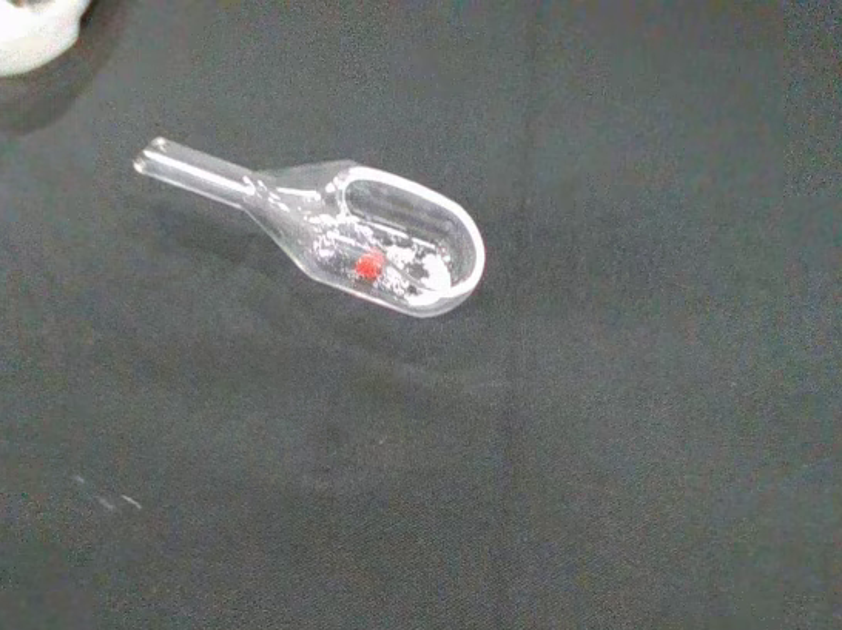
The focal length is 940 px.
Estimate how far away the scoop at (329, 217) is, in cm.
28.4
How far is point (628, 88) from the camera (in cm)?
34.4
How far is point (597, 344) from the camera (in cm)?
29.0
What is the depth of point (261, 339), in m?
0.273
